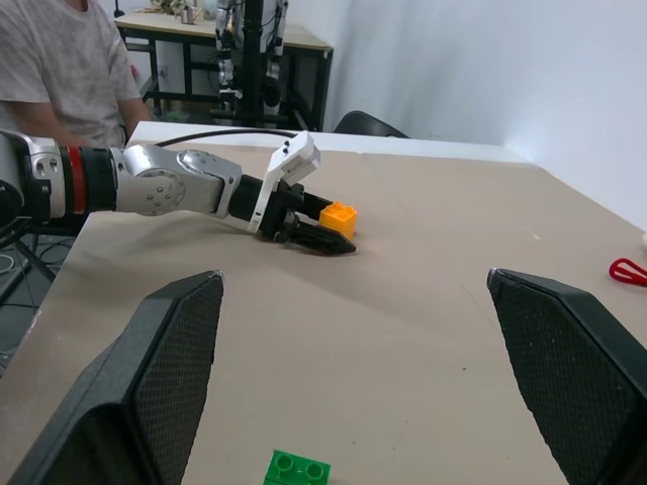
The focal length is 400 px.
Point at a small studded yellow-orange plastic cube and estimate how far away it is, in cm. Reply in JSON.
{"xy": [338, 216], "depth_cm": 42.7}
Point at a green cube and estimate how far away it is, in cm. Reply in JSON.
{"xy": [288, 469], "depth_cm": 19.2}
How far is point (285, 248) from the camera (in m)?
0.425
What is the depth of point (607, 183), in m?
0.642
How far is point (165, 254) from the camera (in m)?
0.388
